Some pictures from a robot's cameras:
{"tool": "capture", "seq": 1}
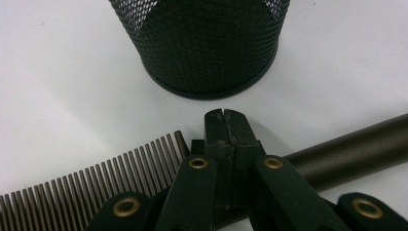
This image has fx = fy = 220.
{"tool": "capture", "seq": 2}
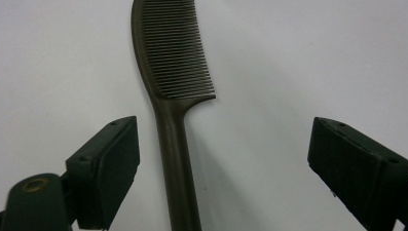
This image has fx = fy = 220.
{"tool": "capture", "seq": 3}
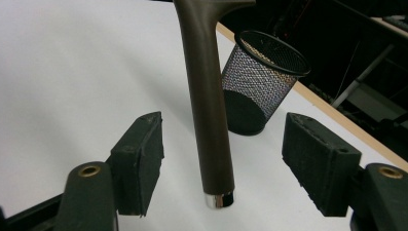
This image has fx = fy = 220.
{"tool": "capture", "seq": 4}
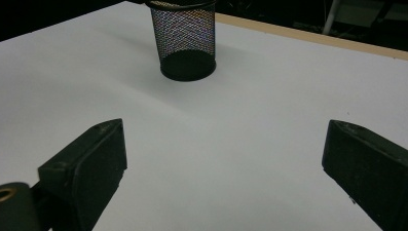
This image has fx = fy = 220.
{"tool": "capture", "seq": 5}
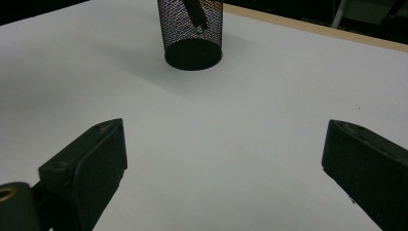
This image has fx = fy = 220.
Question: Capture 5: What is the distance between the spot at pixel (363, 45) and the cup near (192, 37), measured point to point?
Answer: ~26.7 centimetres

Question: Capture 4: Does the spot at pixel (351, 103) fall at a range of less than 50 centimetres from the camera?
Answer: Yes.

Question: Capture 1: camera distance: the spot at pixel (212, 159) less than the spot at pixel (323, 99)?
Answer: Yes.

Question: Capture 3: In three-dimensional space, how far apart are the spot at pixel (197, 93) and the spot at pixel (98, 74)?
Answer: 20.2 centimetres or so.

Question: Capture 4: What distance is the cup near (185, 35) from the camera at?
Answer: Approximately 26.5 centimetres.

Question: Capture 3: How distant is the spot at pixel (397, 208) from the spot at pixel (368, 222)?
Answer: Straight line: 1.4 centimetres.

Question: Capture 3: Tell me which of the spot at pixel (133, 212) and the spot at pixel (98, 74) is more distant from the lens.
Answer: It would be the spot at pixel (98, 74).

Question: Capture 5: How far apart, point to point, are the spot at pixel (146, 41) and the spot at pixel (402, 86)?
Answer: About 35.5 centimetres.

